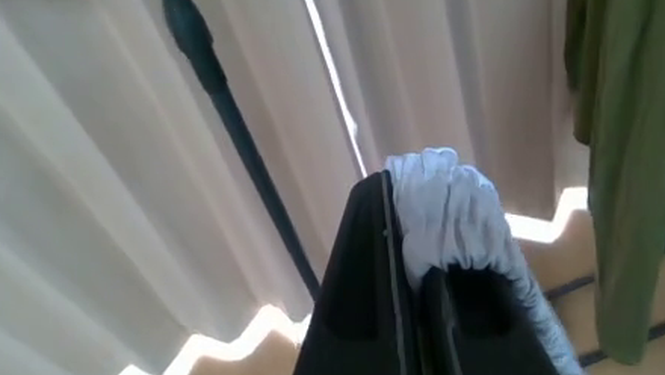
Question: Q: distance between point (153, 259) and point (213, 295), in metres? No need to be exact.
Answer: 0.17

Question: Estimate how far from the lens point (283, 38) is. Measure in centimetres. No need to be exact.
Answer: 80

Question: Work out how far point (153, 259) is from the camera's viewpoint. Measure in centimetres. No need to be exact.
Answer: 102

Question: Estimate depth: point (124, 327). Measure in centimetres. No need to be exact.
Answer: 112

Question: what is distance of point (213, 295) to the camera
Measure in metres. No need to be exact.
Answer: 1.13

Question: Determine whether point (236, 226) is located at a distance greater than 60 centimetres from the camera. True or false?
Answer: True.

